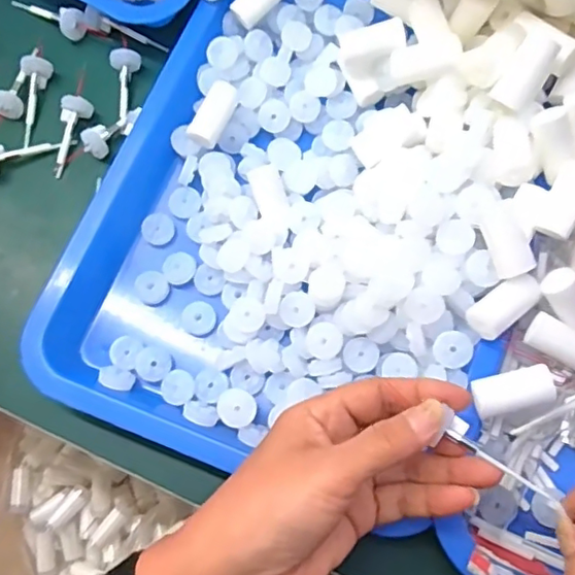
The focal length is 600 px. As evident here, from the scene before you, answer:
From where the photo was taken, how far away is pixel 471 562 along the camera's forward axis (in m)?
0.298

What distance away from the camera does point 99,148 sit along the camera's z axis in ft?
1.350

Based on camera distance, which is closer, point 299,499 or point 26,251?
point 299,499

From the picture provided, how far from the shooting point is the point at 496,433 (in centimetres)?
32.4

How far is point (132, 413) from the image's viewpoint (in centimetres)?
35.2

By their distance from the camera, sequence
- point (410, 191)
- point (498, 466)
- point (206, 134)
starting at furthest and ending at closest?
point (206, 134)
point (410, 191)
point (498, 466)

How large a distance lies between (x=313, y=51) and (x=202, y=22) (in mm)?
79

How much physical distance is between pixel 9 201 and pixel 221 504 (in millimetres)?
279

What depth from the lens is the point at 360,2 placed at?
409 millimetres

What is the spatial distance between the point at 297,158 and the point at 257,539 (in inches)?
9.55

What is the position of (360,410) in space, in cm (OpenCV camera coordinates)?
(3.5, 5.9, 28.5)

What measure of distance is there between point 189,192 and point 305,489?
22.3 cm

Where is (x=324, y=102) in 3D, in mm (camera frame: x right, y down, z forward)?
(25, -125, 404)

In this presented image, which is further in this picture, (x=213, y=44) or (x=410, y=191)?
(x=213, y=44)

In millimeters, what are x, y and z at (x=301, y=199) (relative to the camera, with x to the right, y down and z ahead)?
(9, -56, 379)

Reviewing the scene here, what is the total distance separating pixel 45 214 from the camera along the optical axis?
41.3 centimetres

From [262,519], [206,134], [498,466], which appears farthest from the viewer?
[206,134]

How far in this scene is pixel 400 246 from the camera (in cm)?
34.5

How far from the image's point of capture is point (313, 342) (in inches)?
13.55

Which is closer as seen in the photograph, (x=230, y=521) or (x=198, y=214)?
(x=230, y=521)

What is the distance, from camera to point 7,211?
417 millimetres

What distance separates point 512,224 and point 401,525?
172mm

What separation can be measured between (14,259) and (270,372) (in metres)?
0.190
